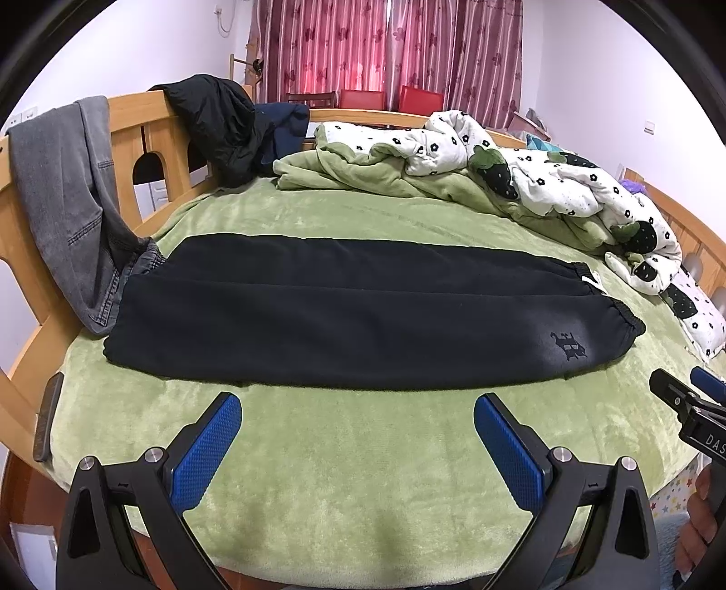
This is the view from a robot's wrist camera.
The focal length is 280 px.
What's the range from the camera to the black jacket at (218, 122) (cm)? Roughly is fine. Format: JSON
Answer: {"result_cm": 58}
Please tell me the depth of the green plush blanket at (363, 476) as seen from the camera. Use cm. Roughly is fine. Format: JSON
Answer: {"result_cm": 22}
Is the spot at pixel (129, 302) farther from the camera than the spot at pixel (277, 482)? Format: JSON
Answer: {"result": true}
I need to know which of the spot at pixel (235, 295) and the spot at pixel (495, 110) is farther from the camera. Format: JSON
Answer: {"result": "spot at pixel (495, 110)"}
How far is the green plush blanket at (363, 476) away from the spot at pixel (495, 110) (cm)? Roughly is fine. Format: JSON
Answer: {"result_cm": 277}
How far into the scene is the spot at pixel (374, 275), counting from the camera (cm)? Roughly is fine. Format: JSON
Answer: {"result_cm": 46}
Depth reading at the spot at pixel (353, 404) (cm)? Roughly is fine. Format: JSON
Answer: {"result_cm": 28}
